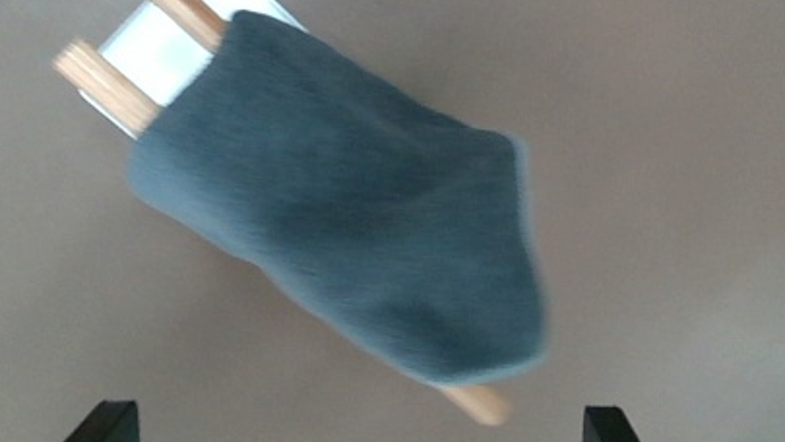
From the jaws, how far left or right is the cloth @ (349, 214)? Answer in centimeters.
1.5 centimeters to the left

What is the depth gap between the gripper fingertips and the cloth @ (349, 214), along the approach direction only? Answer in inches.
about 5.8 inches

